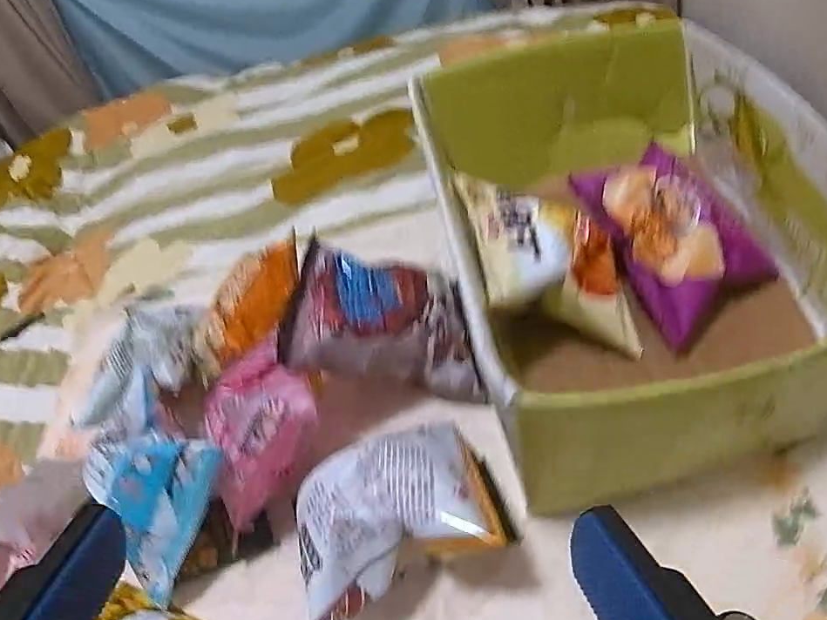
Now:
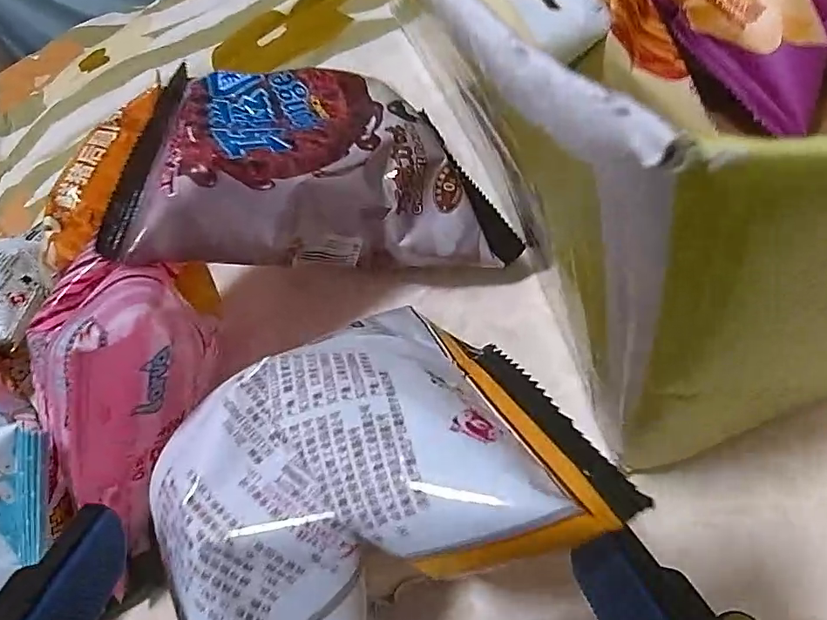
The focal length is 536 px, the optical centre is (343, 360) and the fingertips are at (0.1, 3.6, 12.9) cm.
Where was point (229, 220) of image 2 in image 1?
[345, 356]
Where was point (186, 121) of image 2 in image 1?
[324, 290]
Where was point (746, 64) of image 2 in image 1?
[660, 289]
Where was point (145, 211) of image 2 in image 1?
[301, 340]
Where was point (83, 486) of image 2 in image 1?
[243, 482]
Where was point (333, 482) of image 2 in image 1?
[399, 502]
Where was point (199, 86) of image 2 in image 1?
[330, 265]
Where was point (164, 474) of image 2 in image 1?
[316, 482]
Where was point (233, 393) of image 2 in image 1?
[361, 452]
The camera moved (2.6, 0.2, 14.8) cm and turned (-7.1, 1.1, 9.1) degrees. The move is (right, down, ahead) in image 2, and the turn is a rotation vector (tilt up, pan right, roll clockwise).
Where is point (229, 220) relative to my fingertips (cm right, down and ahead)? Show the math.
Same point in image 1: (345, 356)
Lens distortion: small
Without the rotation = (345, 356) rotated by (7.1, -1.1, -9.1) degrees = (329, 290)
Disparity in x = 329 - 229 = 100 px
Pixels from centre = 329 - 343 = -14 px
Depth = (focal length * move right - pixels from centre * move ahead) / disparity = (536 * 2.6 - (-14) * 14.8) / 100 = (1393.6 - (-207.2)) / 100 = 1600.8 / 100 = 16.0 cm
Right of the camera ≈ -3.6 cm
Down from the camera ≈ -4.4 cm
From the fingertips = (right, down, depth) - fingertips = (-3.6, -4.4, 16.0) - (0.1, 3.6, 12.9) = (-3.7, -8.0, 3.1) cm
Is that point where the fingertips would close? no
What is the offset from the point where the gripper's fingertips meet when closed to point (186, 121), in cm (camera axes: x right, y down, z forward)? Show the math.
Same point in image 1: (324, 290)
Lens distortion: too large to triangulate
Depth by eye ≈ 16.4 cm
Right of the camera ≈ -5.4 cm
Down from the camera ≈ -8.2 cm
From the fingertips = (right, down, depth) - fingertips = (-5.4, -8.2, 16.4) - (0.1, 3.6, 12.9) = (-5.5, -11.8, 3.5) cm
Is that point where the fingertips would close? no
